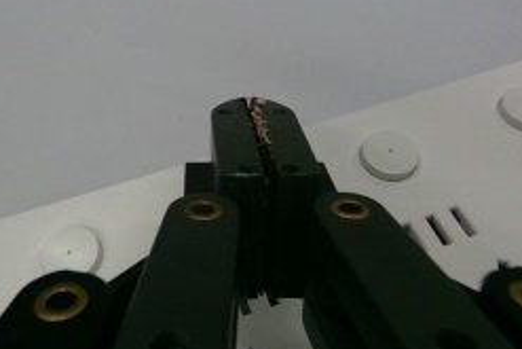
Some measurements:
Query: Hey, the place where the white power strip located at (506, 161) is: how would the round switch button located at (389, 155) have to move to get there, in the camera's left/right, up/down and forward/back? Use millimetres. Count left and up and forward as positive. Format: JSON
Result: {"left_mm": -29, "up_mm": -2, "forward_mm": -2}
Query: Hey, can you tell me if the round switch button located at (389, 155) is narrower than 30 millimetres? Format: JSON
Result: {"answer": true}
